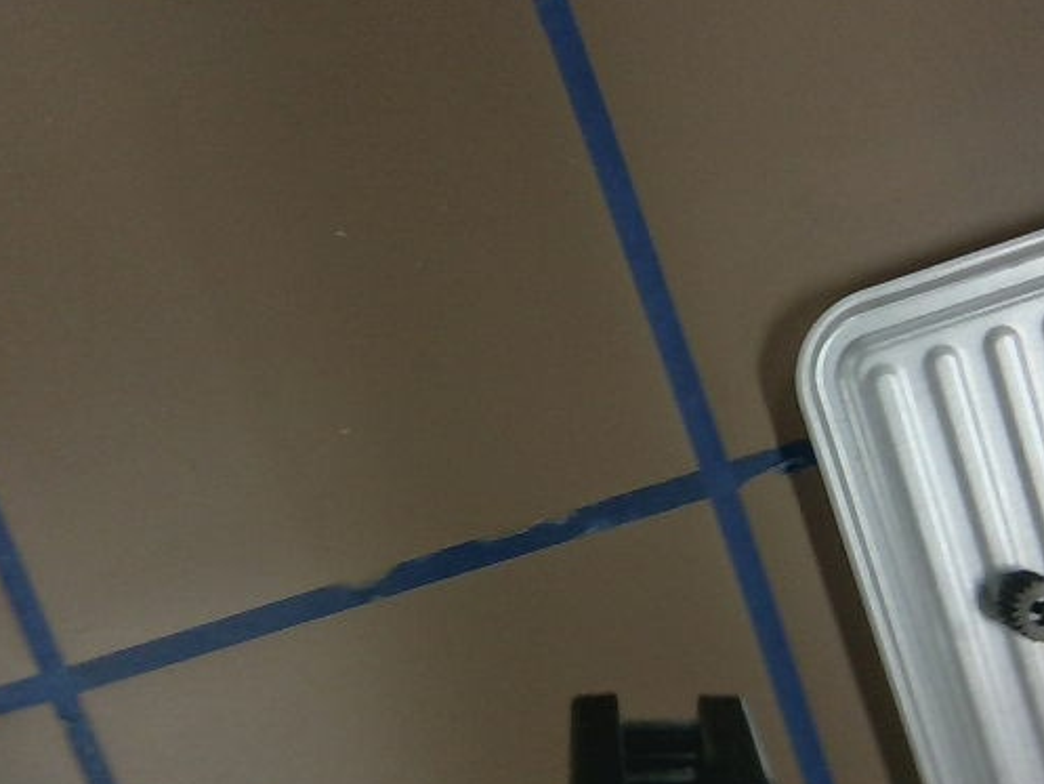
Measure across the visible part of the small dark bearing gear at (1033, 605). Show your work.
True size ≈ 2.1 cm
Edges: (1033, 572), (1033, 640)
Size in the image = 640 - 572 = 68 px
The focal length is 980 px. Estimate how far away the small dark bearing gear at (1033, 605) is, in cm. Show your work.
Depth = focal length × true size / size in the image = 980 × 2.1 / 68 = 30.3 cm
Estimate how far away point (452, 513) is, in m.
0.329
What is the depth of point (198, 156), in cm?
31.5
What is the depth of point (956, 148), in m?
0.311
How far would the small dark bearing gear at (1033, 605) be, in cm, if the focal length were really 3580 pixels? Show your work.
Depth = focal length × true size / size in the image = 3580 × 2.1 / 68 = 110.6 cm
